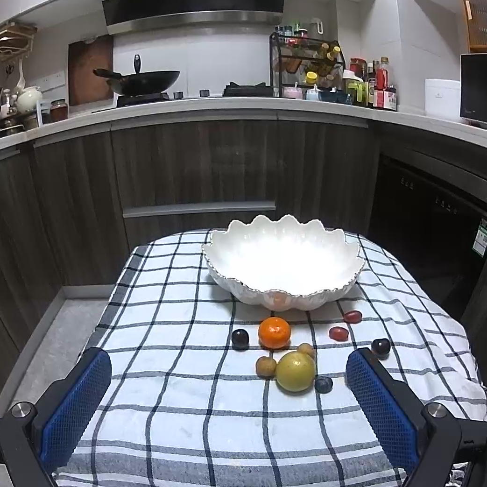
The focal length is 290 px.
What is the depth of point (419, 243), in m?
0.757
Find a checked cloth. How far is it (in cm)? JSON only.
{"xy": [194, 457], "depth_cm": 24.4}
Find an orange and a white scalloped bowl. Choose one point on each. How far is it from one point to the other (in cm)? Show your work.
Orange: at (274, 333), depth ≈ 36.6 cm
White scalloped bowl: at (279, 265), depth ≈ 55.7 cm
Difference in the image plane ≈ 9.9 cm
Depth difference = 55.7 − 36.6 = 19.1 cm
Distance = √(difference in the image plane² + depth difference²) = √(9.9² + 19.1²) = 21.5 cm
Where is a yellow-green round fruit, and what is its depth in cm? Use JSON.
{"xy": [295, 369], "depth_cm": 30.0}
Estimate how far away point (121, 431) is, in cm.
26.4
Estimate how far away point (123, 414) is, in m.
0.284
